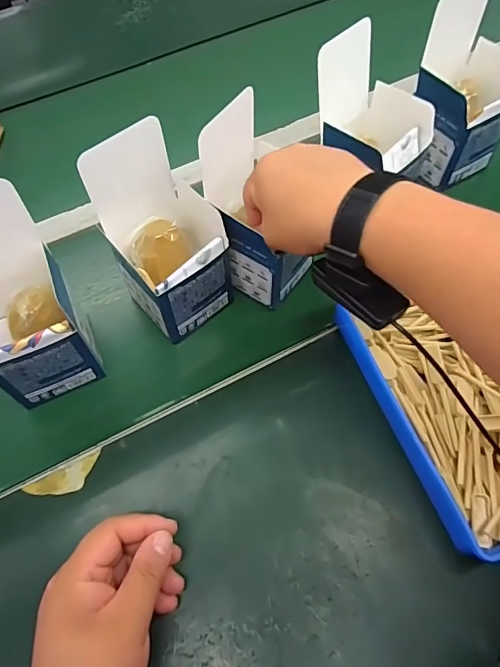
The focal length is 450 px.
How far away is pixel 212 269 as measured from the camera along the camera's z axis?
15.88 inches

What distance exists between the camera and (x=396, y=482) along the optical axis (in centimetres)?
39.0

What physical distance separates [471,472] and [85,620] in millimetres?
285

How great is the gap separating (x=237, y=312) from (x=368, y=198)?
23.2 centimetres

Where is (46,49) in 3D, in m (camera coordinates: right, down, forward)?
(-0.348, -0.487, 0.706)

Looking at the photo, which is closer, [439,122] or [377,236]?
[377,236]

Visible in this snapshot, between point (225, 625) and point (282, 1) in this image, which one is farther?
point (282, 1)

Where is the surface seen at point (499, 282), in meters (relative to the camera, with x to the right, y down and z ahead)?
(0.131, -0.028, 0.249)

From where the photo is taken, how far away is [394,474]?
39.2 cm

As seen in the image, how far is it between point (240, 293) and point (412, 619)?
0.999 ft

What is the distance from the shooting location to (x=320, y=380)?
424 millimetres

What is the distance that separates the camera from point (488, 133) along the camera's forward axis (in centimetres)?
50.5

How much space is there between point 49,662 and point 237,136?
0.398 m

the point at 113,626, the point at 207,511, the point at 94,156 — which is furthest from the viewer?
the point at 207,511

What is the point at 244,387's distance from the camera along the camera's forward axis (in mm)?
425

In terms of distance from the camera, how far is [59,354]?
1.220 feet

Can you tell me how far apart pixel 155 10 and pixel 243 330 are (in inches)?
26.24

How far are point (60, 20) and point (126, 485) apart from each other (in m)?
0.815

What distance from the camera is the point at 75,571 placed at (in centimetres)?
29.6

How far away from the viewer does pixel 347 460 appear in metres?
0.396

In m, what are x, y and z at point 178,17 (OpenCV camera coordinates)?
(-0.130, -0.574, 0.762)

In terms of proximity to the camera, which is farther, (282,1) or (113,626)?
(282,1)

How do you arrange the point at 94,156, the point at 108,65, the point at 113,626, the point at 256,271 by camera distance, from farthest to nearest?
the point at 108,65 → the point at 256,271 → the point at 94,156 → the point at 113,626
